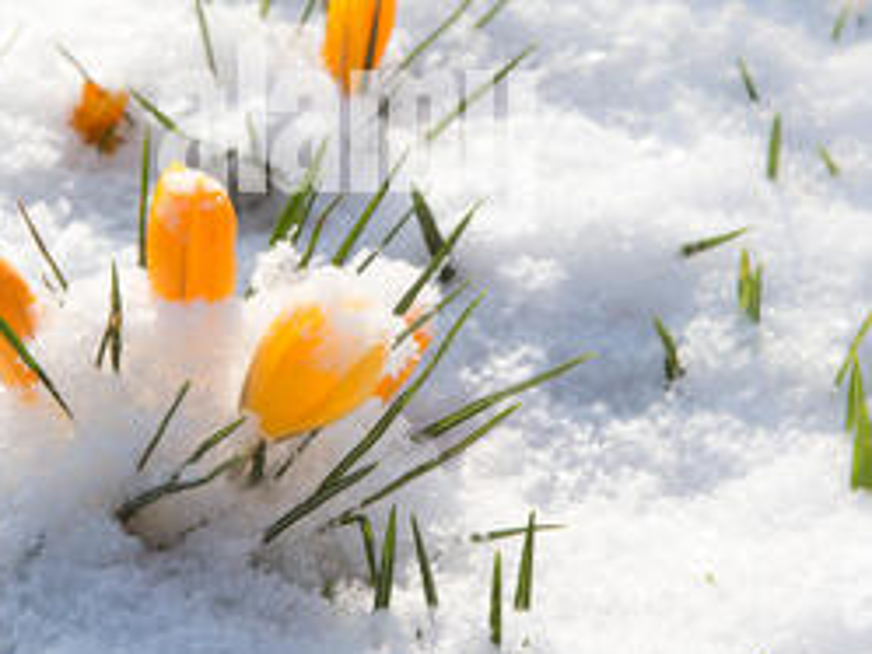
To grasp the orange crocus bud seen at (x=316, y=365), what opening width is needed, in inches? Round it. 1 inch
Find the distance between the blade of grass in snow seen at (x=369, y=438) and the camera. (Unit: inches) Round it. 23 inches
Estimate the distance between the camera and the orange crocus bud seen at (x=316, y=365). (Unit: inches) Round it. 22 inches
